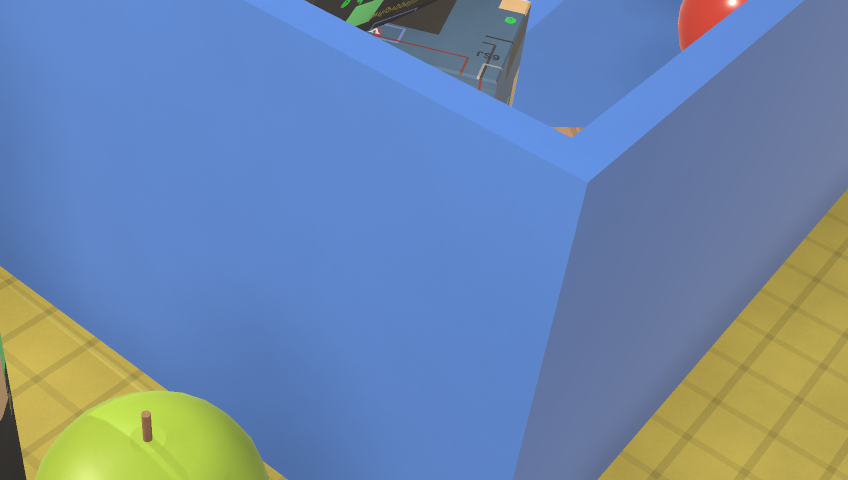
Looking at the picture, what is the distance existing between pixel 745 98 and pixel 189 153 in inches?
6.10

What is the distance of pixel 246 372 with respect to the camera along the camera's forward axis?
374 millimetres

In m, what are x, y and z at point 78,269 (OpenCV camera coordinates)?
(-0.120, 0.010, 0.412)

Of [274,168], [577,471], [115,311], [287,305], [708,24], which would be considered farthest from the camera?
[708,24]

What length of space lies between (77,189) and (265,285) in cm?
8.4

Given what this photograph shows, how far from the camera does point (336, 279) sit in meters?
0.320

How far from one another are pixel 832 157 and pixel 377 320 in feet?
0.799

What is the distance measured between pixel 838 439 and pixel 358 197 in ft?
0.753

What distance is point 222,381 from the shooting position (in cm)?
38.6

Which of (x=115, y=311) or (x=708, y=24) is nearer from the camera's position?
(x=115, y=311)

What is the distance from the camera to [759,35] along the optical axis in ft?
0.993

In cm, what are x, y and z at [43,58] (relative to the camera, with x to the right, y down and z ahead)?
(-11.6, -5.5, 35.9)

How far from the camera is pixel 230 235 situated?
34.2 centimetres

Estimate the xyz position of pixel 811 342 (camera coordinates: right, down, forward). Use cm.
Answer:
(15.3, 4.1, 46.7)

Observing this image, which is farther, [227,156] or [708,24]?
[708,24]

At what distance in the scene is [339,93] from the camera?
0.283 meters

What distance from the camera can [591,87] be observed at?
585mm

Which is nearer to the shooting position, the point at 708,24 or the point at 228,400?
the point at 228,400

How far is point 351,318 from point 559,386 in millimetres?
60

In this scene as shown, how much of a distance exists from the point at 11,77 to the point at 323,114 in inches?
5.47

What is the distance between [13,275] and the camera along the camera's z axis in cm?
44.7

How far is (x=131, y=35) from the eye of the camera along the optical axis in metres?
0.325

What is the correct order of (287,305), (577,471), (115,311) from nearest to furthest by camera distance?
(287,305)
(577,471)
(115,311)
